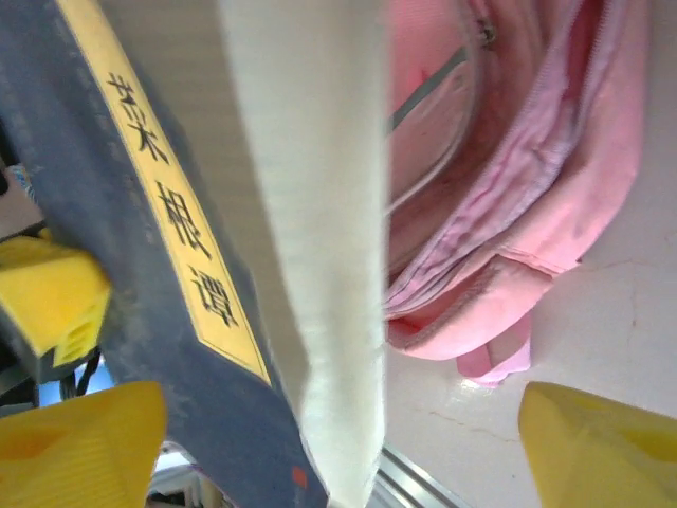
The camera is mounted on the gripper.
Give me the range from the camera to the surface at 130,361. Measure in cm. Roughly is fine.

16 cm

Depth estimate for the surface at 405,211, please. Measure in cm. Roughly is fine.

29 cm

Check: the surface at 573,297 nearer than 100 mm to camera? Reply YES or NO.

NO

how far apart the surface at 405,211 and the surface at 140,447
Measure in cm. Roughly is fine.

24 cm

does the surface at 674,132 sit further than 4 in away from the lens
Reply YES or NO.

YES

